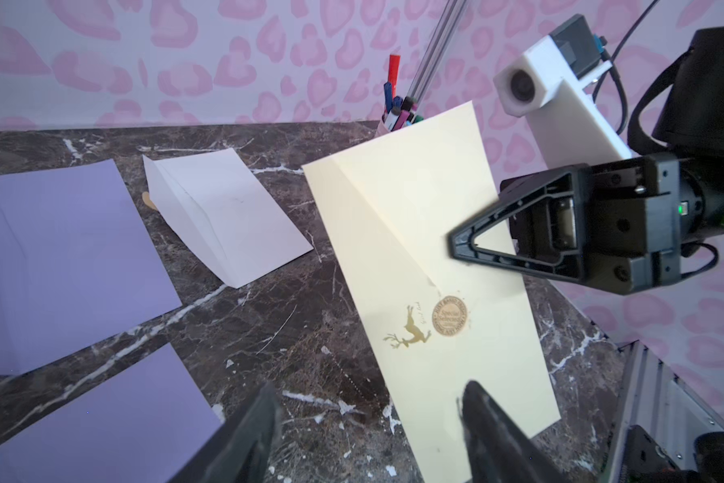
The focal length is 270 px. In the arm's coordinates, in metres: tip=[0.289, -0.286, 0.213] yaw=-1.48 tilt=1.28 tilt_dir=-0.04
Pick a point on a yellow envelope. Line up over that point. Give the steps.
Yellow envelope: at (444, 310)
Going straight down, the gripper lands at: (275, 474)
Error right in the image ≈ 0.064 m
Error up in the image ≈ 0.061 m
Image right, in the arm's axes = (cos(yaw), sin(yaw)) = (cos(-1.48), sin(-1.48)) = (0.091, -0.996)
Image up, in the arm's axes = (-sin(yaw), cos(yaw)) = (0.996, 0.091)
Move = error right * image right + error up * image up = 0.064 * (0.091, -0.996) + 0.061 * (0.996, 0.091) = (0.067, -0.058) m
New position = tip + move = (0.289, -0.286) + (0.067, -0.058) = (0.356, -0.344) m
Distance to move = sqrt(0.067^2 + (-0.058)^2) = 0.089 m
Lined up before the move (within 0.02 m)? 0.089 >= 0.02, so no
